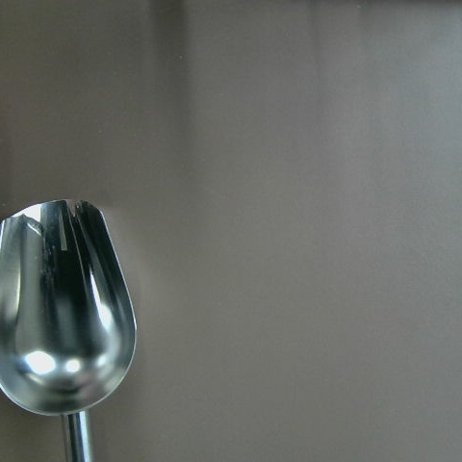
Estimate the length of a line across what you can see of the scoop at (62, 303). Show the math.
True span ≈ 14.9 cm
Edges: (62, 200), (62, 415)
Span in the image = 415 - 200 = 215 px
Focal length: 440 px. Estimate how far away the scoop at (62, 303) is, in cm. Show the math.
Distance = focal length * true span / span in the image = 440 * 14.9 / 215 = 30.5 cm
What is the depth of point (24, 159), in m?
0.33
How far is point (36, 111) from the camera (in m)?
0.33
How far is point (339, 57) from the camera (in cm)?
35.7
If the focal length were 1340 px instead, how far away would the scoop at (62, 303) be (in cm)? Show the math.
Distance = focal length * true span / span in the image = 1340 * 14.9 / 215 = 92.9 cm
